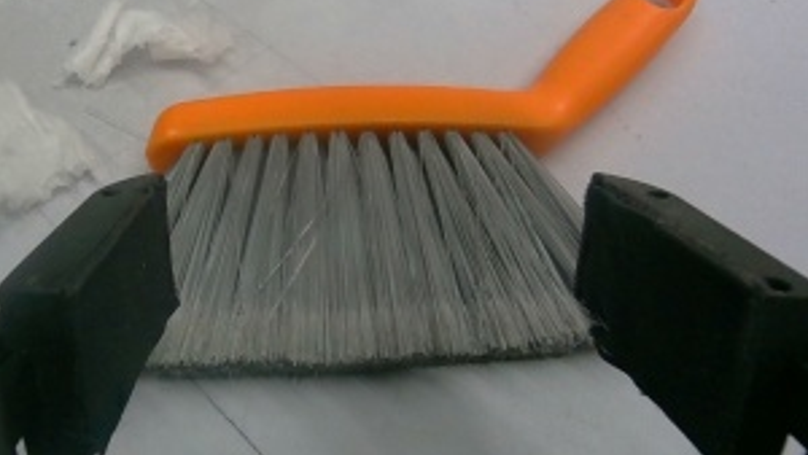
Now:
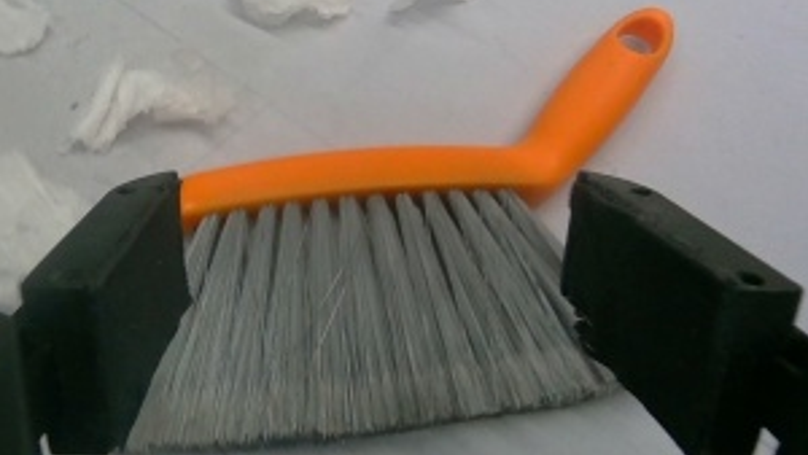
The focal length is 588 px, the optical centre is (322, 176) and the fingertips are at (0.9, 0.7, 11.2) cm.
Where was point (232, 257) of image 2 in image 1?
[215, 183]
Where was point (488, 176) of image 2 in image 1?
[489, 118]
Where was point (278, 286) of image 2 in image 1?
[259, 214]
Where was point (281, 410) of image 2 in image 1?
[252, 335]
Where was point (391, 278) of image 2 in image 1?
[378, 213]
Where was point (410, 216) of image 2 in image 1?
[402, 154]
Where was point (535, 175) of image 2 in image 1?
[539, 120]
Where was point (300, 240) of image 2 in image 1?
[285, 172]
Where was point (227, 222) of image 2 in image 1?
[212, 150]
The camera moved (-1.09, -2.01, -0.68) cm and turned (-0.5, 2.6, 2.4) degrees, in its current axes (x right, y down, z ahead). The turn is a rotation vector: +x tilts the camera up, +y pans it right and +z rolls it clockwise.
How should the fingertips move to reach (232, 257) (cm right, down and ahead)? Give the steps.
Same point in image 1: (215, 183)
Lens distortion: small
With the camera's turn undone = (215, 183) rotated by (0.5, -2.6, -2.4) degrees = (187, 183)
Shift in y = 183 - 257 = -74 px
Pixels from centre = 183 - 176 = 7 px
Depth = (focal length * move down - pixels from centre * move ahead) / shift = (588 * (-2.01) - 7 * (-0.68)) / (-74) = (-1181.88 - (-4.76)) / (-74) = -1177.12 / (-74) = 15.9 cm
Right of the camera = (x - centre x) * depth / focal length = (232 - 322) * 15.9 / 588 = -2.4 cm
Down from the camera = (y - centre y) * depth / focal length = (257 - 176) * 15.9 / 588 = 2.2 cm
Offset = (right, down, depth) - fingertips = (-2.4, 2.2, 15.9) - (0.9, 0.7, 11.2) = (-3.3, 1.5, 4.7) cm
Between the fingers? no
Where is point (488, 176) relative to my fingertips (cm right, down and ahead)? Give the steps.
Same point in image 1: (489, 118)
Lens distortion: small
With the camera's turn undone = (489, 118) rotated by (0.5, -2.6, -2.4) degrees = (458, 107)
Shift in y = 107 - 176 = -69 px
Pixels from centre = 107 - 176 = -69 px
Depth = (focal length * move down - pixels from centre * move ahead) / shift = (588 * (-2.01) - (-69) * (-0.68)) / (-69) = (-1181.88 - 46.92) / (-69) = -1228.8 / (-69) = 17.8 cm
Right of the camera = (x - centre x) * depth / focal length = (488 - 322) * 17.8 / 588 = 5.0 cm
Down from the camera = (y - centre y) * depth / focal length = (176 - 176) * 17.8 / 588 = 0.0 cm
Offset = (right, down, depth) - fingertips = (5.0, 0.0, 17.8) - (0.9, 0.7, 11.2) = (4.1, -0.7, 6.6) cm
Between the fingers? no
